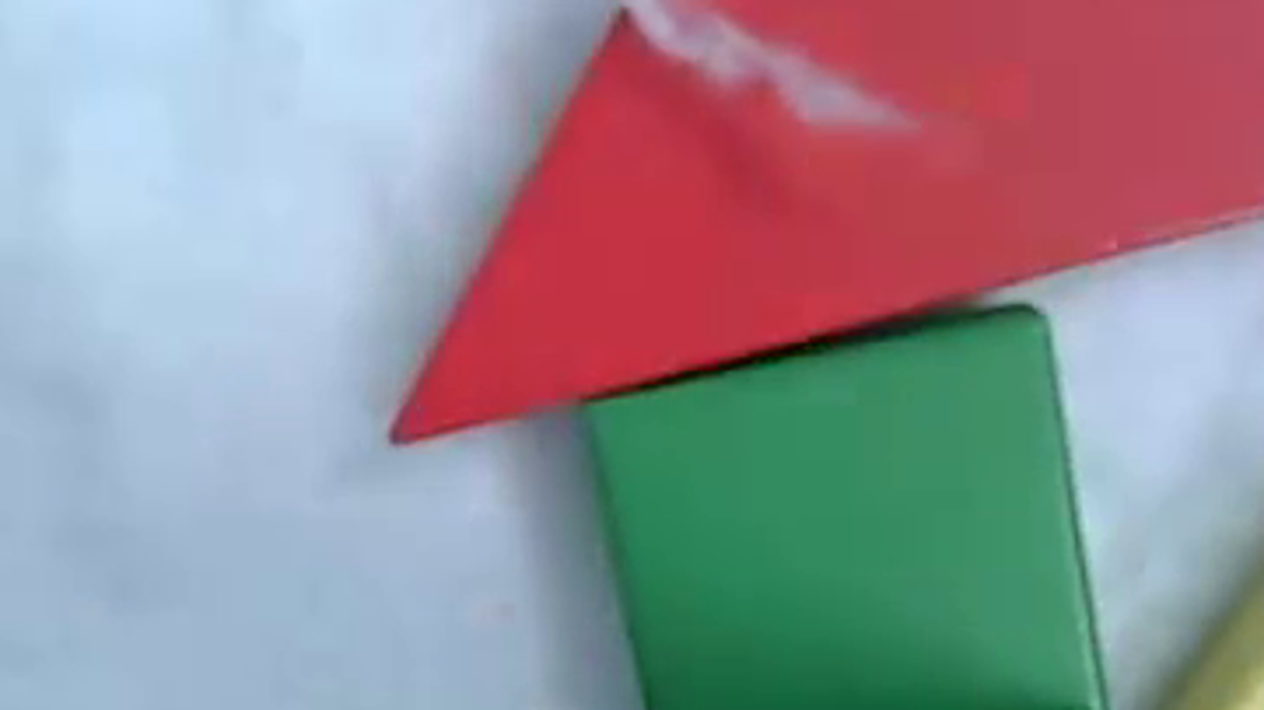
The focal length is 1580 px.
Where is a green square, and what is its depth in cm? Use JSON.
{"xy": [849, 564], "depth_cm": 11.8}
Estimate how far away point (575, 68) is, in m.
0.118
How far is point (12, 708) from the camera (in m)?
0.128
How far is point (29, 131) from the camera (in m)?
0.119
